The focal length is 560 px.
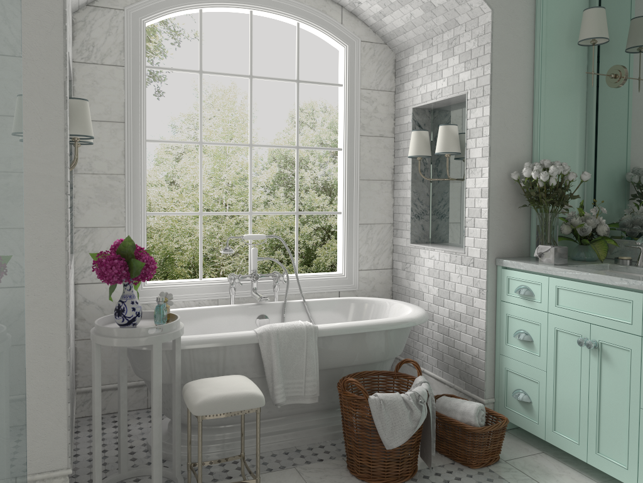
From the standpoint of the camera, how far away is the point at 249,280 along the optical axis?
4.09 m

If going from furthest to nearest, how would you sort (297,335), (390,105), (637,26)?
(390,105) → (637,26) → (297,335)

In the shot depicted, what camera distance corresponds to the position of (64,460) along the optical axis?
2.69 m

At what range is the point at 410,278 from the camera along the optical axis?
14.8 ft

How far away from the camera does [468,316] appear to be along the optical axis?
382cm

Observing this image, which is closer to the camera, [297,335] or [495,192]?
[297,335]

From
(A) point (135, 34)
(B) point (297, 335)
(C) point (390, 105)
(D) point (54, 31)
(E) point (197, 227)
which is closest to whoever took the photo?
(D) point (54, 31)

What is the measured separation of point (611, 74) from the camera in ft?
11.9

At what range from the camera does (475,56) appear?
3.73m

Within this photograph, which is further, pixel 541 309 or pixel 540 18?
pixel 540 18

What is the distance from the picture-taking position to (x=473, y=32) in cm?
374

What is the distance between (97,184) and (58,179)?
1.22 metres

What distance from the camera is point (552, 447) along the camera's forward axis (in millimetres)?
3442

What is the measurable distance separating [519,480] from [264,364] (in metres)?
1.53

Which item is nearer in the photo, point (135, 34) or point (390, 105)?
point (135, 34)

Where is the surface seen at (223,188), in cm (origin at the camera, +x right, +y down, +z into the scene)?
(-164, -49, 931)

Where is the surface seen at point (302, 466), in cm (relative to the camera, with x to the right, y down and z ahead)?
(-11, 141, 317)

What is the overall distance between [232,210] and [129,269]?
6.68 m

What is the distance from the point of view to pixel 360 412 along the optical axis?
9.74 ft

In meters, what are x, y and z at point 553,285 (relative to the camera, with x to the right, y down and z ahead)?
(1.34, 0.39, 3.22)

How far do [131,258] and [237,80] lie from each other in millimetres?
7053

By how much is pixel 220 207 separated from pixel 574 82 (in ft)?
21.4

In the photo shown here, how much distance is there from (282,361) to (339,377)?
1.69ft
